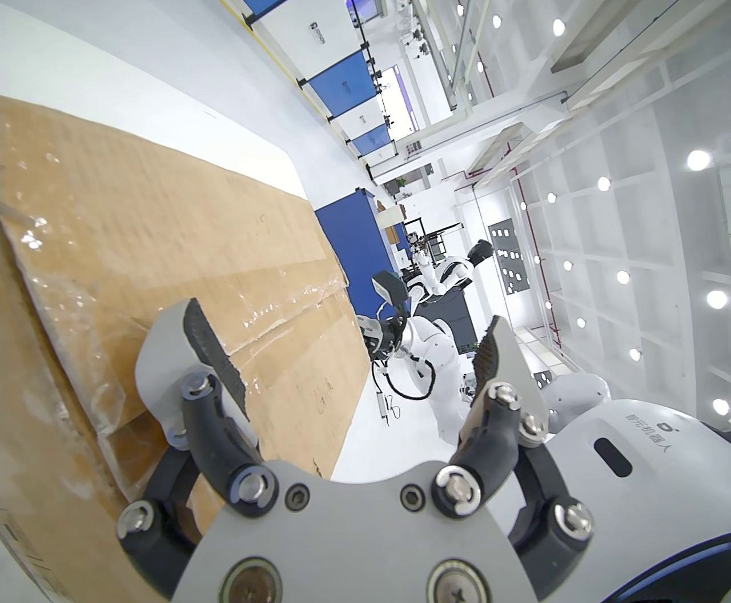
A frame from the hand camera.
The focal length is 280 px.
Depth-wise, which is further back, the spot at pixel (x=256, y=12) or the spot at pixel (x=476, y=98)? The spot at pixel (x=476, y=98), it's more distant.
Say whether the spot at pixel (x=572, y=363) sits closer to the lens than the spot at pixel (x=498, y=114) does. Return a boolean. False
farther from camera: the spot at pixel (x=644, y=419) or the spot at pixel (x=557, y=312)? The spot at pixel (x=557, y=312) lies farther out.
How distant is the spot at pixel (x=256, y=12) from the spot at pixel (x=557, y=312)? ~27.4 ft
If you stretched a string from the spot at pixel (x=498, y=114) straight to the spot at pixel (x=644, y=419), how long would it be? approx 21.5 ft
